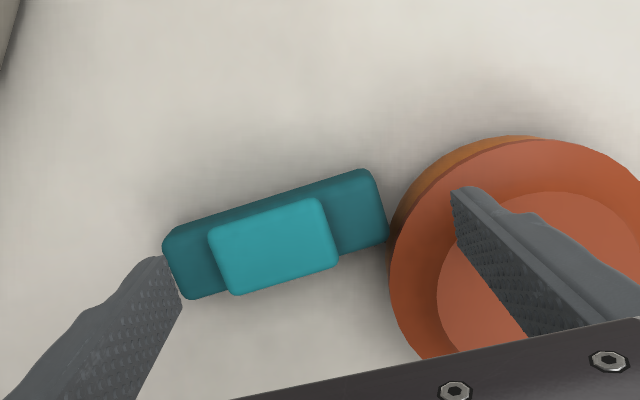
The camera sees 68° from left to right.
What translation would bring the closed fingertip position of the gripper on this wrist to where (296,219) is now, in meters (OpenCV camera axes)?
(-0.008, -0.011, 0.030)

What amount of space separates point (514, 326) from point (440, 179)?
75 millimetres

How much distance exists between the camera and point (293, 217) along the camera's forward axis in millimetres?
214

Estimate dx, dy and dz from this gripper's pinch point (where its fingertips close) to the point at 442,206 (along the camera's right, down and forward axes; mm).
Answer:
(57, -17, 25)

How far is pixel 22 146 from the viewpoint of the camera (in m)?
0.240

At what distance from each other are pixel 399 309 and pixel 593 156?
10.9cm

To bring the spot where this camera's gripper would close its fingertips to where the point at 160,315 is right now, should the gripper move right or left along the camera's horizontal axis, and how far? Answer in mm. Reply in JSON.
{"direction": "left", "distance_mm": 53}

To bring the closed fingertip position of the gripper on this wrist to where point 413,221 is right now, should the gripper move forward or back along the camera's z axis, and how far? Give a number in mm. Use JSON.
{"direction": "forward", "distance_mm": 29}

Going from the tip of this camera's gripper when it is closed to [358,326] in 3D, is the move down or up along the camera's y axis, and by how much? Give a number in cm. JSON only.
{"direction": "down", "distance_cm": 5.2}

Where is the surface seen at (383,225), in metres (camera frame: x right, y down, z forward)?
(0.030, 0.012, 0.228)

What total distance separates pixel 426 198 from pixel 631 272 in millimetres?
95

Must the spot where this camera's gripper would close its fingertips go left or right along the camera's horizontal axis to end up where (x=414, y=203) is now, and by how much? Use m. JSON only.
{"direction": "right", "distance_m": 0.046}

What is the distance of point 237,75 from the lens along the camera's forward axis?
23.1cm

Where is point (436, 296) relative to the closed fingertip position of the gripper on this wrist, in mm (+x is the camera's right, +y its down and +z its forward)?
(55, 23, 26)

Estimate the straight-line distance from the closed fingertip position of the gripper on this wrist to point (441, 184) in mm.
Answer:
67

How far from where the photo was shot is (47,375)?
115 mm

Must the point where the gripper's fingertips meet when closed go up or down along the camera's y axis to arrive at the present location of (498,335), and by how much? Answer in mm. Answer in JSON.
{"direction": "down", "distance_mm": 42}

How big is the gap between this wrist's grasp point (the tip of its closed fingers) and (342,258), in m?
0.077

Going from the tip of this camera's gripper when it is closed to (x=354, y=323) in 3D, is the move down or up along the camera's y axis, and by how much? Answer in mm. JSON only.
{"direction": "down", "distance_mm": 51}

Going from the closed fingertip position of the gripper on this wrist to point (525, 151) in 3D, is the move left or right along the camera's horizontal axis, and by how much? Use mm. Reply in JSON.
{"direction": "right", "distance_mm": 91}
